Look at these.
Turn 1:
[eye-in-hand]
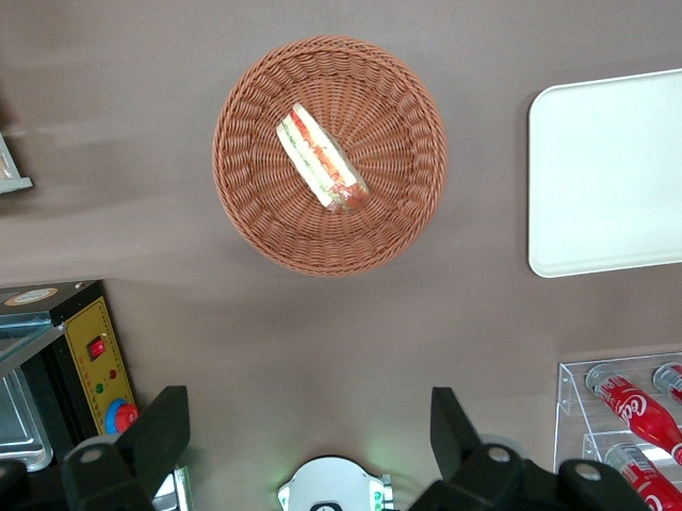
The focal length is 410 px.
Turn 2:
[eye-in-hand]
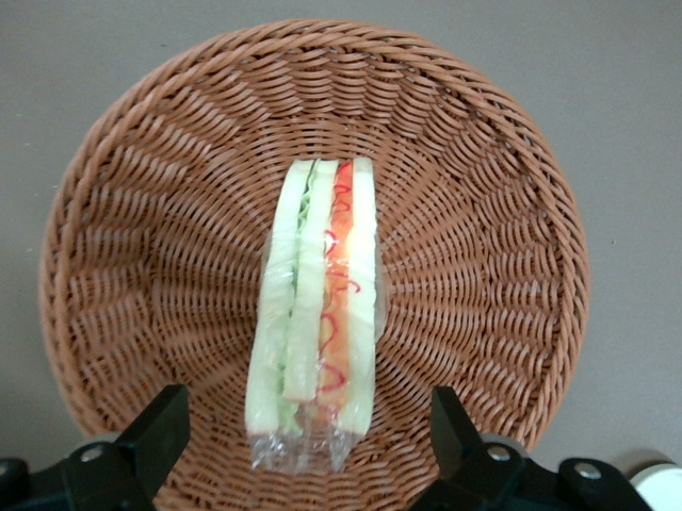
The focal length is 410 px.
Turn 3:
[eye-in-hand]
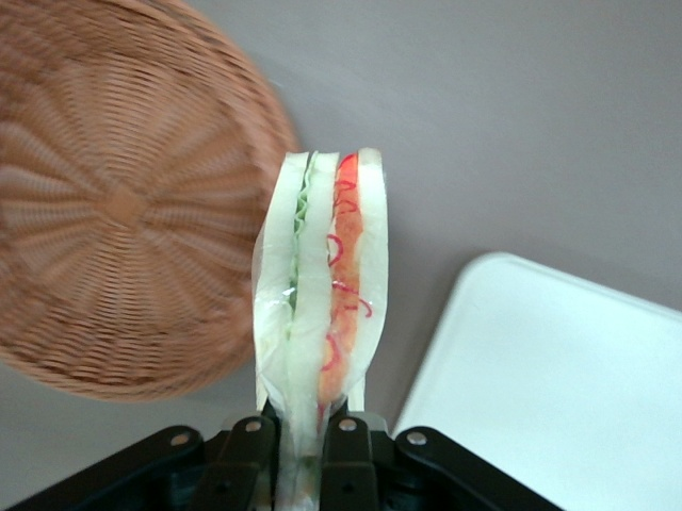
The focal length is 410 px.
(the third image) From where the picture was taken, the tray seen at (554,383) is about 0.360 m away.
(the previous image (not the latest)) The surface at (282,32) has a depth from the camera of 0.201 m.
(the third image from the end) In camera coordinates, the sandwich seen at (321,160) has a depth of 0.469 m.
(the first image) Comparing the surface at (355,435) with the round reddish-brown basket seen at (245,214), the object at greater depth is the surface at (355,435).
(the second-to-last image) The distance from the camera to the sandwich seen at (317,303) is 0.173 m.
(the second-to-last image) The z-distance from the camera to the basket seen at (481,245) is 0.267 m.
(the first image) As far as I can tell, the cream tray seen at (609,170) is 0.569 m from the camera.
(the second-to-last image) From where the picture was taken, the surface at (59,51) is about 0.247 m away.
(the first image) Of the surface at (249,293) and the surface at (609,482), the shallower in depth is the surface at (609,482).
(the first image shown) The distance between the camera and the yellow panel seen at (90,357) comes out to 0.569 m.
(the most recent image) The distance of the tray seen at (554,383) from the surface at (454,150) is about 0.221 m.
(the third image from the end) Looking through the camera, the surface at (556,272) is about 0.612 m away.
